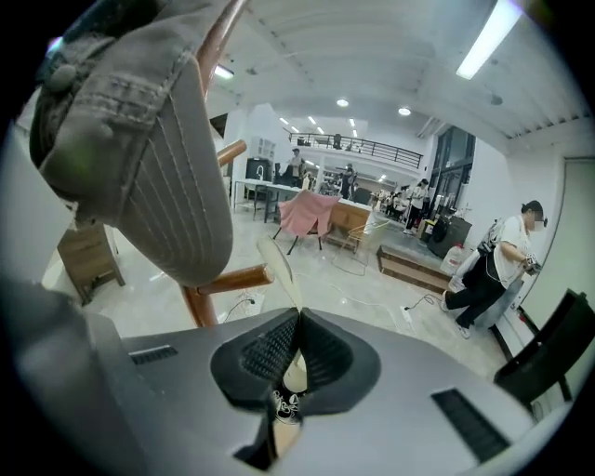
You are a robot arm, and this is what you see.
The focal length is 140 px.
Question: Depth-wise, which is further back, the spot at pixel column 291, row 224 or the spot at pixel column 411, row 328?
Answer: The spot at pixel column 291, row 224

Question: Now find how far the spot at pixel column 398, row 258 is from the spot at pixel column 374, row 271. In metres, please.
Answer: 0.65 m

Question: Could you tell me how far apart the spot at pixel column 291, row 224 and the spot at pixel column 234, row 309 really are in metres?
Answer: 1.26 m

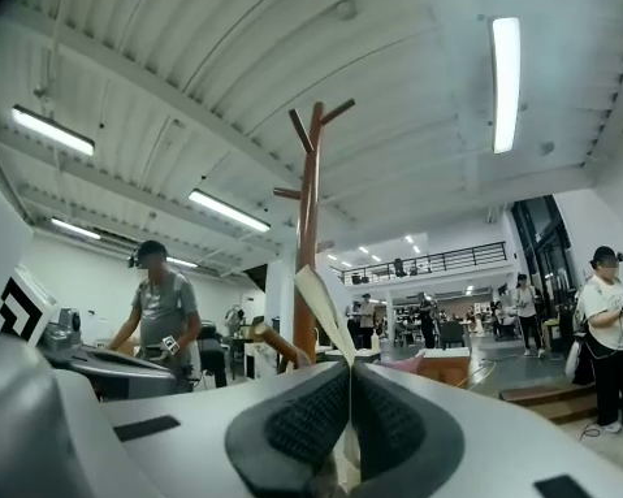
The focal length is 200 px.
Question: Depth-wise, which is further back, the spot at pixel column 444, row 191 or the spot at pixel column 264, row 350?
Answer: The spot at pixel column 264, row 350

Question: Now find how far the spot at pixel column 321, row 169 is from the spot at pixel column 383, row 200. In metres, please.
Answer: 1.15 m

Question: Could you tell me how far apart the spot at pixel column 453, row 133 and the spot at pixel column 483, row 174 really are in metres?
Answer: 0.99 m

